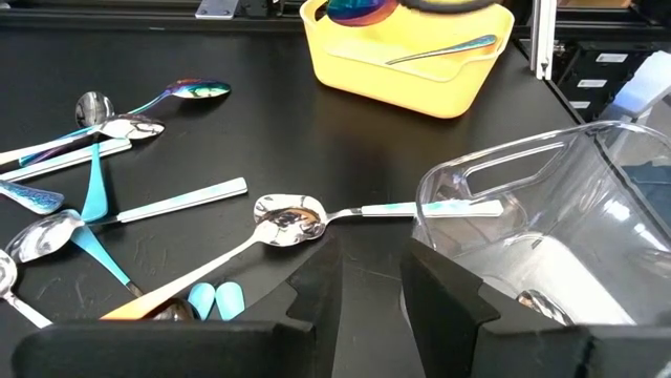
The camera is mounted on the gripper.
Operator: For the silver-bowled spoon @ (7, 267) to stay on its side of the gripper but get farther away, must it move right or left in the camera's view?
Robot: Left.
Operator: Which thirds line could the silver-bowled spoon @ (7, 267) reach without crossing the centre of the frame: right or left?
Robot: Left.
